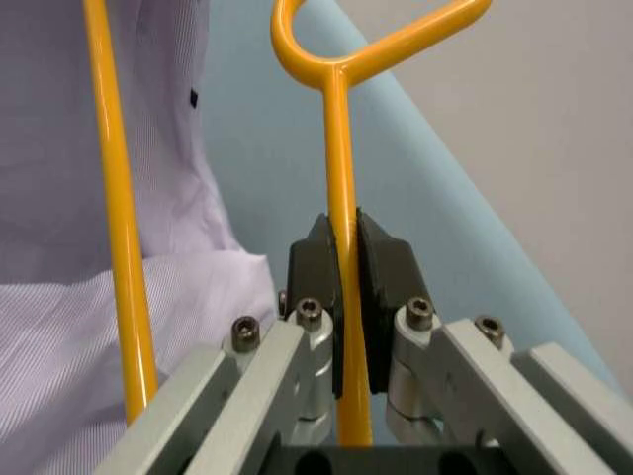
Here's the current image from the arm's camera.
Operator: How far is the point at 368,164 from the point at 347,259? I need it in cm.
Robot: About 39.4 cm apart.
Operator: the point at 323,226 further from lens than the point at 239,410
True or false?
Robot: true
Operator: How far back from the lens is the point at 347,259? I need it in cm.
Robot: About 12.2 cm from the camera.
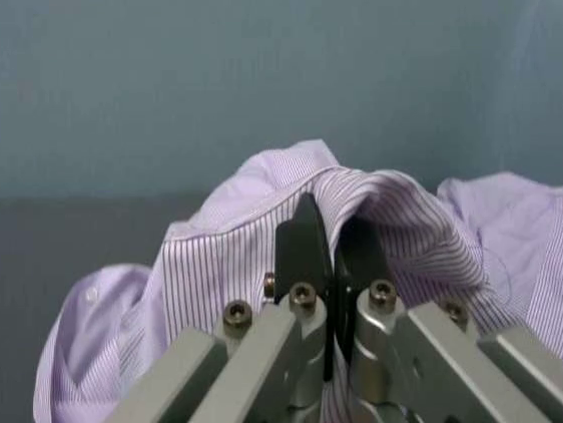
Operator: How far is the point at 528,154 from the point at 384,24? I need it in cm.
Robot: About 34.2 cm apart.
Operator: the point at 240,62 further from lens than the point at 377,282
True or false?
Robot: true
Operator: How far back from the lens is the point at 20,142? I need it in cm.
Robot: About 52.0 cm from the camera.
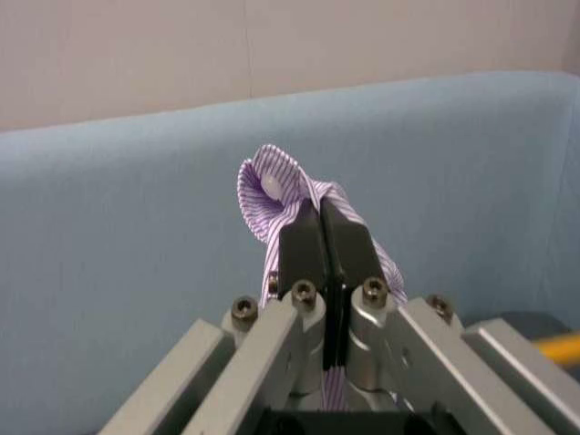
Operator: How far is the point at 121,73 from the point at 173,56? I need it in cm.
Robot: About 8.4 cm apart.
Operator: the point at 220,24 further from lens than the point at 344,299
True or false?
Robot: true
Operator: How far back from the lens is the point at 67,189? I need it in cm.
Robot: About 39.9 cm from the camera.
